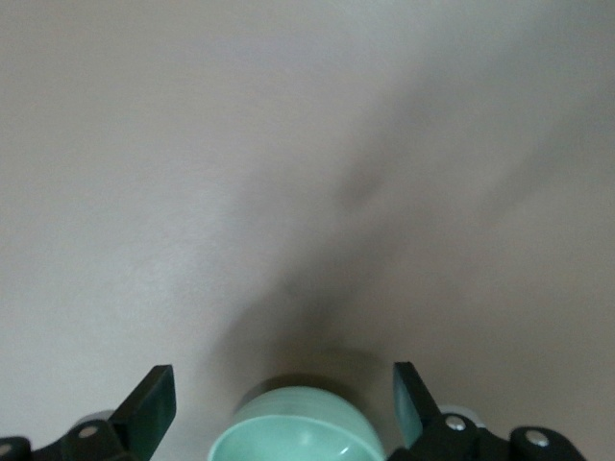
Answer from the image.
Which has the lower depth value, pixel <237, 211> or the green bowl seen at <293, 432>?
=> Pixel <237, 211>.
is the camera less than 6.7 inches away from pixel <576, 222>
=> Nope.
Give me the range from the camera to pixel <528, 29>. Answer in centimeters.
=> Around 19.7 centimeters.
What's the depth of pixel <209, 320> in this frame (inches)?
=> Around 11.5 inches.
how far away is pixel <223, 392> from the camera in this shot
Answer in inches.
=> Around 12.5 inches.
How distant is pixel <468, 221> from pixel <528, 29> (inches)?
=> Around 4.4 inches.
